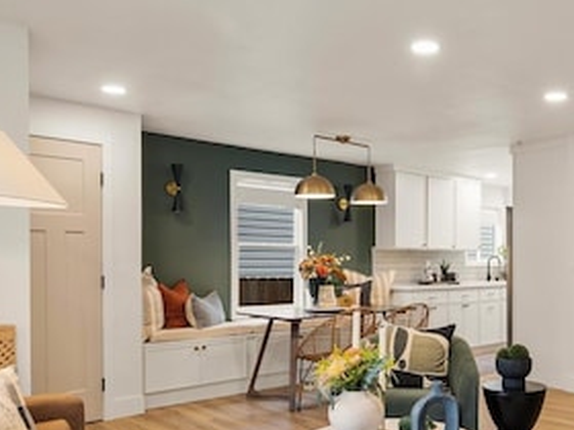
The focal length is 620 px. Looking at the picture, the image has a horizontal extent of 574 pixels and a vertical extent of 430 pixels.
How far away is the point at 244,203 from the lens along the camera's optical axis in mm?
6622

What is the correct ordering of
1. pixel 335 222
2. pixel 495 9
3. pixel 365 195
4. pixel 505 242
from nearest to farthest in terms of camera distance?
pixel 495 9 < pixel 365 195 < pixel 335 222 < pixel 505 242

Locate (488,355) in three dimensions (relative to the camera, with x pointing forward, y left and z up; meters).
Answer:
(7.57, -2.60, -1.81)

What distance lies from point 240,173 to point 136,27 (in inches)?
125

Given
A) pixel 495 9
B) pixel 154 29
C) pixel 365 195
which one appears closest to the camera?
pixel 495 9

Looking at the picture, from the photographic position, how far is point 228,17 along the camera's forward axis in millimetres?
3213

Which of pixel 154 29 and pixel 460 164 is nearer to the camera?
pixel 154 29

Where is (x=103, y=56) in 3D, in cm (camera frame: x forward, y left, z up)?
(392, 100, 89)

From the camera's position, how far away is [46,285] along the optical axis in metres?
4.77

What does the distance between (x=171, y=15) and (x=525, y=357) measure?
8.03 feet

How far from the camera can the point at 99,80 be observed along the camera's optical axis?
4.43m

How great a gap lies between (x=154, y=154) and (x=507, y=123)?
318 centimetres

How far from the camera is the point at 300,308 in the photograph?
6.25 meters

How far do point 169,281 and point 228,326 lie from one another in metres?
0.74

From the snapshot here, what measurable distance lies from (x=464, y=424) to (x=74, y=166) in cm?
334

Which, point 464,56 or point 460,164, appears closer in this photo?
point 464,56

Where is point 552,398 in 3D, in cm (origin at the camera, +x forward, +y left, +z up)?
(506, -234, -162)

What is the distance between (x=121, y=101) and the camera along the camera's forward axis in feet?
16.2

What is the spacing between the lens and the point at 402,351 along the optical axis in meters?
3.75

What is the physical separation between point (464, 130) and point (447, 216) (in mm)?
2604

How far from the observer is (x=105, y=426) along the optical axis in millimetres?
4812

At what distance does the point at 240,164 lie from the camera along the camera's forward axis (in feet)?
21.5

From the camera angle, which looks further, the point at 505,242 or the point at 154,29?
the point at 505,242
